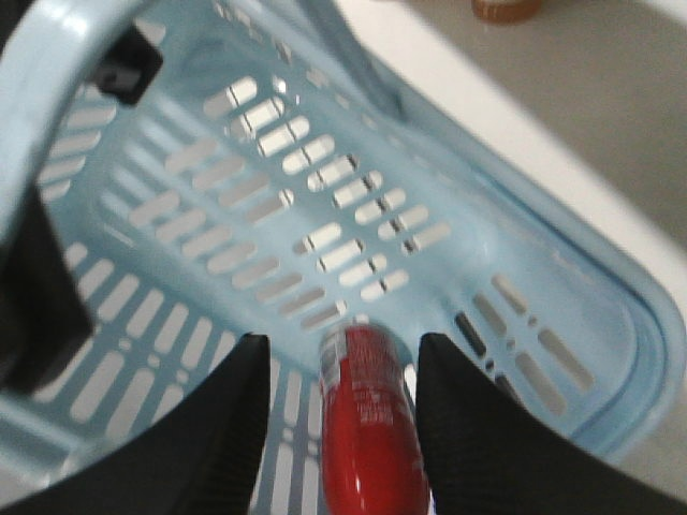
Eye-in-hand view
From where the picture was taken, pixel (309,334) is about 14 in away.
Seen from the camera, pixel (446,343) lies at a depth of 4 in.
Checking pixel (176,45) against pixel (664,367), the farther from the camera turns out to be pixel (176,45).
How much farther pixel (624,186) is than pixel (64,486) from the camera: 14 in.
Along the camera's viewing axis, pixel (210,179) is 13 in out.
